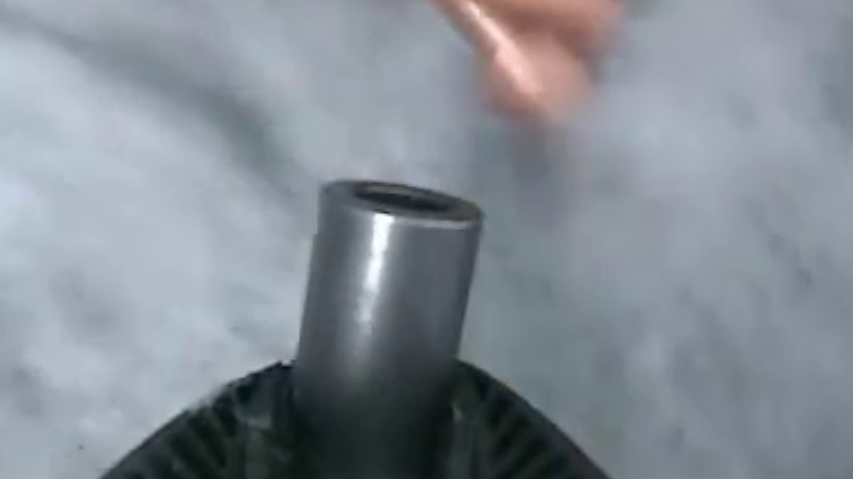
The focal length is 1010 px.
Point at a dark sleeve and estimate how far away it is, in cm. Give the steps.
Location: (390, 313)
Opposite edges: (299, 336), (457, 360)
Span in the image = √((457 - 299)² + (360 - 336)²) = 160 px
Physical span ≈ 1.9 cm
Depth = focal length × physical span / span in the image = 1010 × 1.9 / 160 = 12.0 cm
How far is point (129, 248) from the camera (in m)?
0.149
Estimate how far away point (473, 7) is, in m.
0.138
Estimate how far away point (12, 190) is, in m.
0.146
